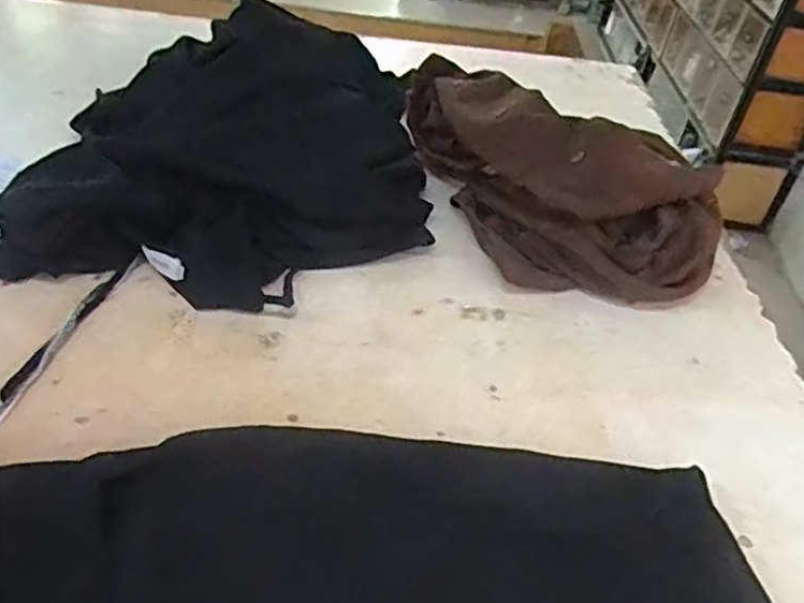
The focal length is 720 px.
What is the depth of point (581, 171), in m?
0.737
